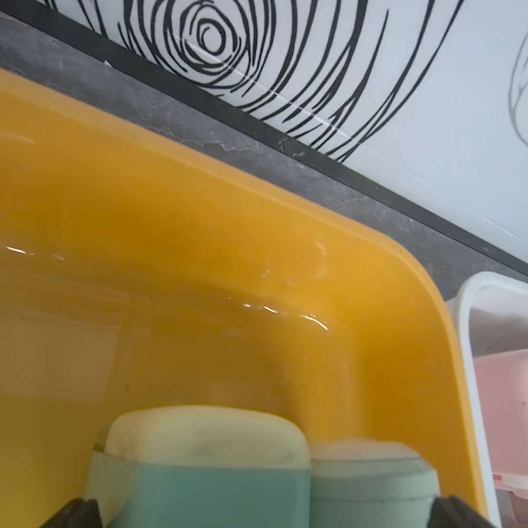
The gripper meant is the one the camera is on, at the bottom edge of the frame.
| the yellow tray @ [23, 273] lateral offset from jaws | 10.2 centimeters left. |
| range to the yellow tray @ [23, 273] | 15.2 centimeters. |
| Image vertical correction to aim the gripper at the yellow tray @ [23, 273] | Up. |
